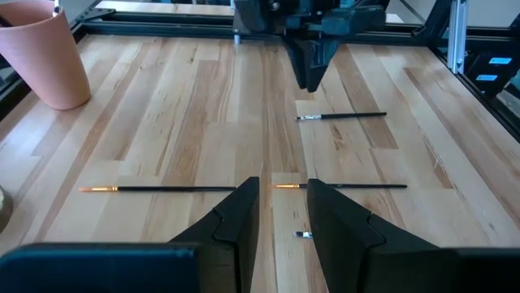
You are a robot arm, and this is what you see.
> The thin dark-handled paintbrush at <372, 114>: nearer than 5.5 inches to the end effector's fingertips? Yes or no?
no
> So how far away from us is the thin black paintbrush at <385, 185> in this picture?
About 12.3 inches.
> gripper to the thin black paintbrush at <385, 185>: go left or go right?
My answer: right.
